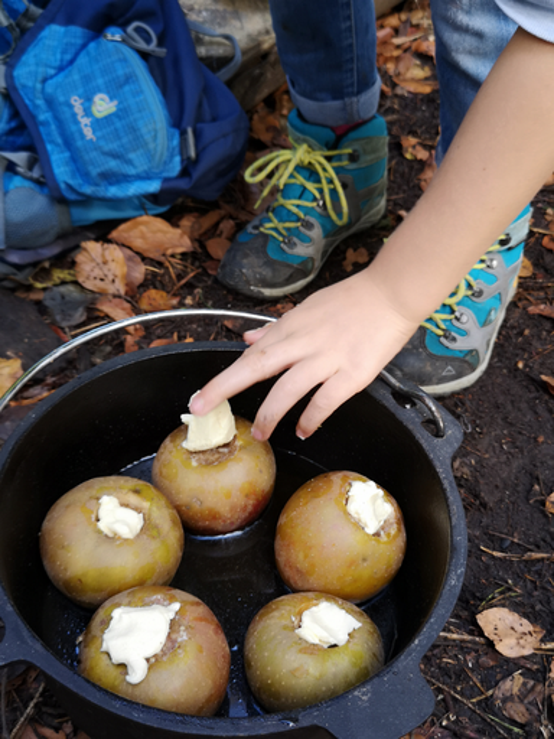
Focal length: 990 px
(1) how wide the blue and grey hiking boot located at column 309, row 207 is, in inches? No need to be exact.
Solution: 4 in
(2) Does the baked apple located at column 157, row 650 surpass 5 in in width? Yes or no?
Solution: no
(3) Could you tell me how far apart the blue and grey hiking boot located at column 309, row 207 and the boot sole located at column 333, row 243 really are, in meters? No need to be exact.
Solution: 0.04 m
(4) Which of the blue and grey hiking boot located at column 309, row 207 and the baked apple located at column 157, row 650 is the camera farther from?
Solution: the blue and grey hiking boot
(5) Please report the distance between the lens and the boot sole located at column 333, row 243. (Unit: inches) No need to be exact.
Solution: 34 in
